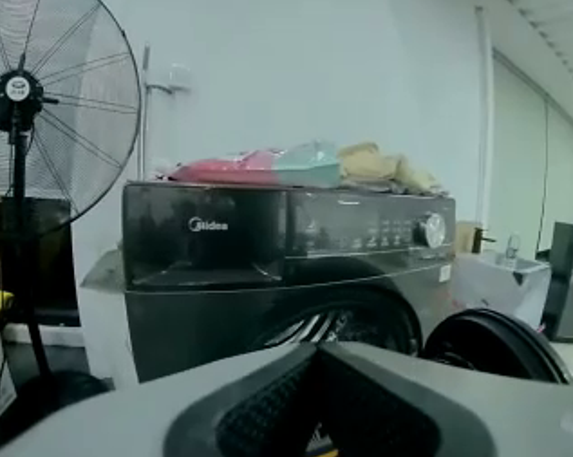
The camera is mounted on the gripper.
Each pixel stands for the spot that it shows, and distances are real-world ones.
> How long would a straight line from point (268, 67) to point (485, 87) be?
161.6 cm
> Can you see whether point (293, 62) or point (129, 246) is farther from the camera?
Point (293, 62)
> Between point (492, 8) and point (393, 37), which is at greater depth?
Point (492, 8)
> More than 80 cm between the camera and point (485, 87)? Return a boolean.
True
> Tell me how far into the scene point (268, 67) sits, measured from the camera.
102.2 cm
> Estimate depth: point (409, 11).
121.0 cm
